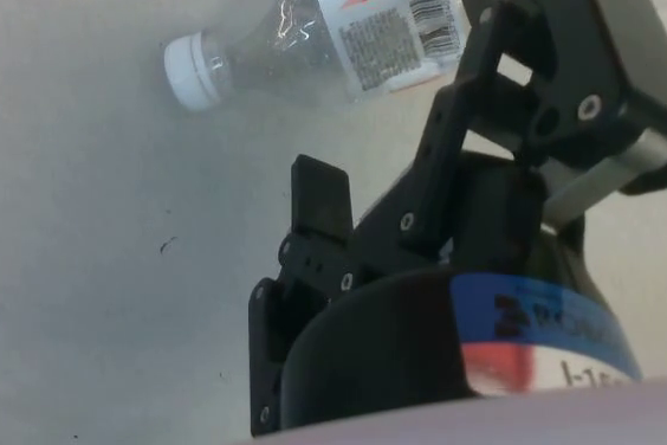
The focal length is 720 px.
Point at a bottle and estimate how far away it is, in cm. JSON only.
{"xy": [348, 19], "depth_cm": 26.4}
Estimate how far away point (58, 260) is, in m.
0.418
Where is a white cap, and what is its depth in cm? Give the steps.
Position in the image: (188, 72)
Edges: (179, 38), (201, 110)
Apparent span = sqrt((201 - 179)^2 + (110 - 38)^2) = 75 px
True span: about 3.1 cm
Depth = focal length * true span / apparent span = 720 * 3.1 / 75 = 29.8 cm
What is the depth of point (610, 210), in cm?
40.3
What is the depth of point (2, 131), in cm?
36.2
